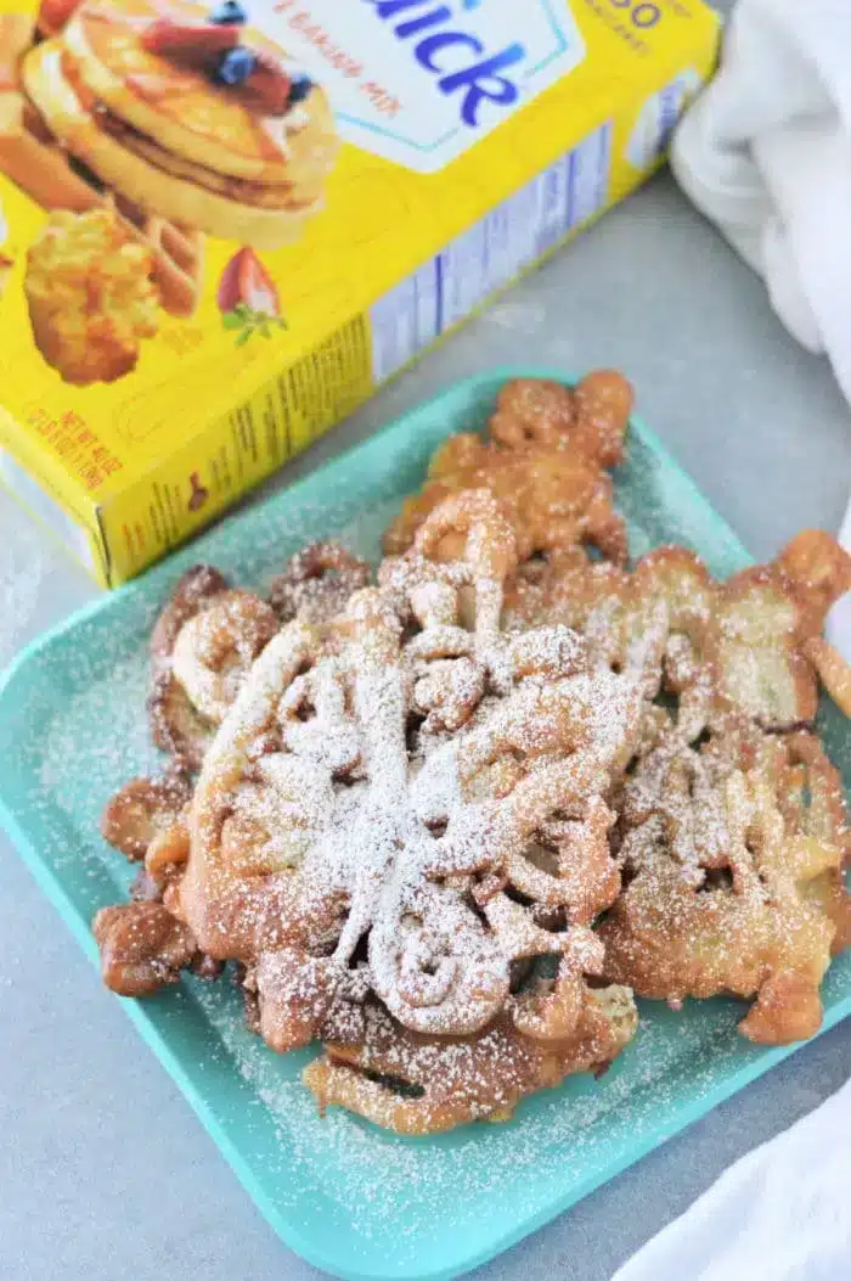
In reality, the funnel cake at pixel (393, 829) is 14 centimeters wide.
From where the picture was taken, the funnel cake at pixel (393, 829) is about 70 centimeters away.
